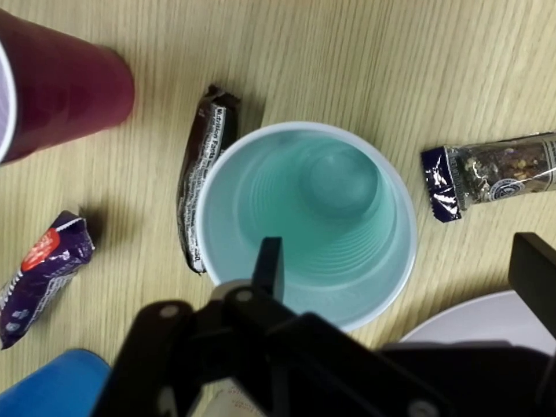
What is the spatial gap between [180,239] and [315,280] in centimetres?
11.5

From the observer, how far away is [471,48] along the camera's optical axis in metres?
0.251

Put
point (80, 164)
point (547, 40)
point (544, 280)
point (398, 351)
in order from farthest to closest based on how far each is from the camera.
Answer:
point (80, 164) → point (547, 40) → point (544, 280) → point (398, 351)

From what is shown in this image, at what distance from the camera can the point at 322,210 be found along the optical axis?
11.52 inches

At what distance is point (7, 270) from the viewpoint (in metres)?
0.375

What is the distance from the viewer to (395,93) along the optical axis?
0.876 feet

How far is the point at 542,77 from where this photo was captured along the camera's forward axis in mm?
245

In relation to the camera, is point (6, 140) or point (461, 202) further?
point (461, 202)

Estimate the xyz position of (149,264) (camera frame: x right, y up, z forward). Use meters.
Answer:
(-0.099, -0.044, 0.340)

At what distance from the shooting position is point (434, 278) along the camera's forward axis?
0.941 ft

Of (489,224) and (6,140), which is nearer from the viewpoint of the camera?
(6,140)

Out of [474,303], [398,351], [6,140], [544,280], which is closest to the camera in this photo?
[398,351]

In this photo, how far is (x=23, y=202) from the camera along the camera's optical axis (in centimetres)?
35.5

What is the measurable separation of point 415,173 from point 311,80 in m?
0.092

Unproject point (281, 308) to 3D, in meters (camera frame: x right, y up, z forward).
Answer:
(0.001, -0.025, 0.108)

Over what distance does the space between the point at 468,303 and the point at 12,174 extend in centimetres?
35.2

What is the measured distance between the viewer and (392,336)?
11.97 inches

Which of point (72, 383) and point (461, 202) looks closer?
point (461, 202)

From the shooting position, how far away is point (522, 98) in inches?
9.84

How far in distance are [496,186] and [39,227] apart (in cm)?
34.0

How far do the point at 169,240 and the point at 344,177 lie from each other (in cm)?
14.2

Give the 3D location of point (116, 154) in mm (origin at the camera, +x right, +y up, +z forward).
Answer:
(-118, 39, 324)

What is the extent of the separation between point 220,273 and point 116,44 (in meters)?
0.204
